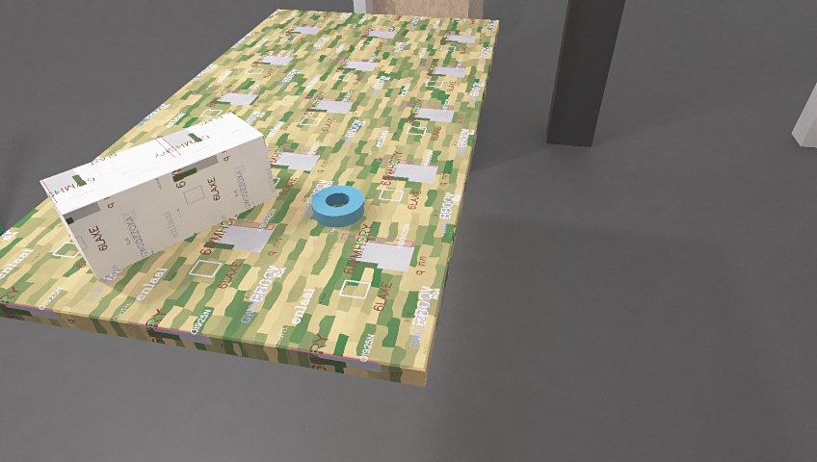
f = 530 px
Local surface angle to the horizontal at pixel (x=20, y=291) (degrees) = 0
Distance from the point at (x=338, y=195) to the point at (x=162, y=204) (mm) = 215
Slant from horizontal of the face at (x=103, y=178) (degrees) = 0
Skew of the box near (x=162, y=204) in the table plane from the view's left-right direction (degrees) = 42
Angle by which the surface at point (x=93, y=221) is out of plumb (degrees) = 0
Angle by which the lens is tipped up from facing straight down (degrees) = 50
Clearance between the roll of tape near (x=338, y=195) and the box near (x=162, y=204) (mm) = 62
